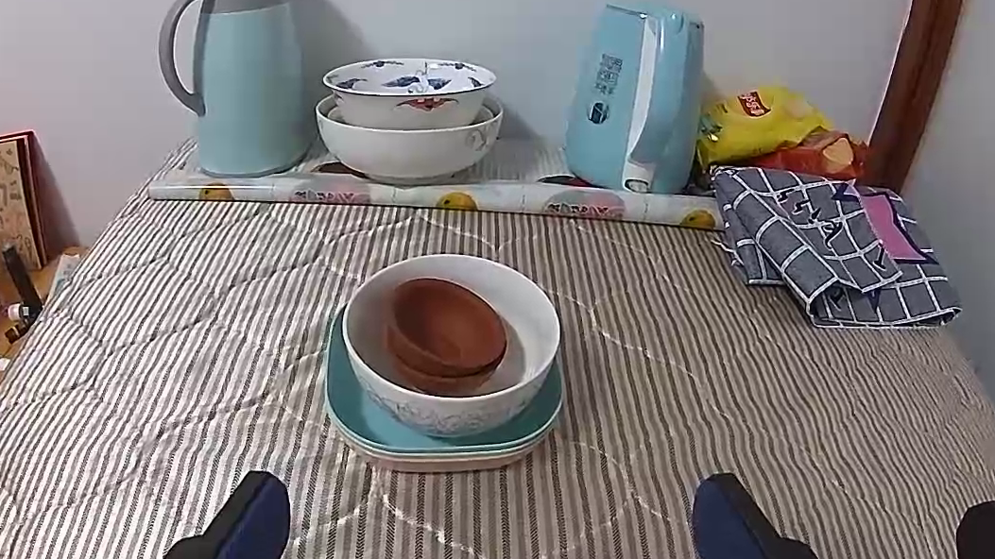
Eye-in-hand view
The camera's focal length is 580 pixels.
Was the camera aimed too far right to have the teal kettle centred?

yes

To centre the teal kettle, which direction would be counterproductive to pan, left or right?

right

